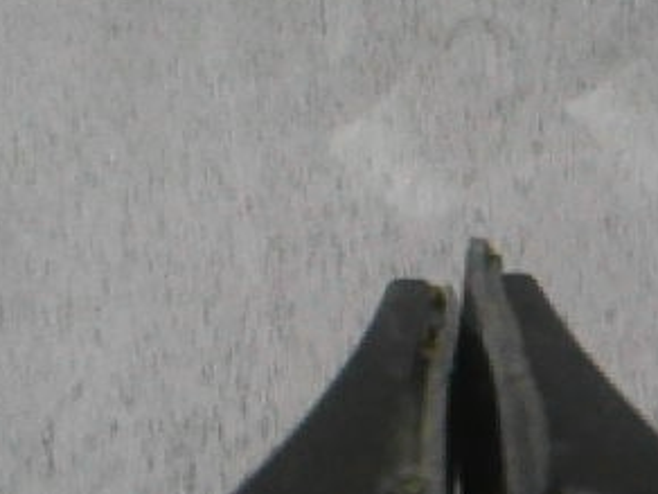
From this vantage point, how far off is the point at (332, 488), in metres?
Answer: 0.078 metres
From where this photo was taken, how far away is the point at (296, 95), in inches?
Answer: 17.7 inches
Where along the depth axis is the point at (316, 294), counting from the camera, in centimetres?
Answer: 34.5 centimetres
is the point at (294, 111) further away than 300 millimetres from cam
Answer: yes
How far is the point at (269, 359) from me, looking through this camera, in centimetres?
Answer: 32.4 centimetres
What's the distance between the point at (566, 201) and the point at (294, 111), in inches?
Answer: 4.8 inches
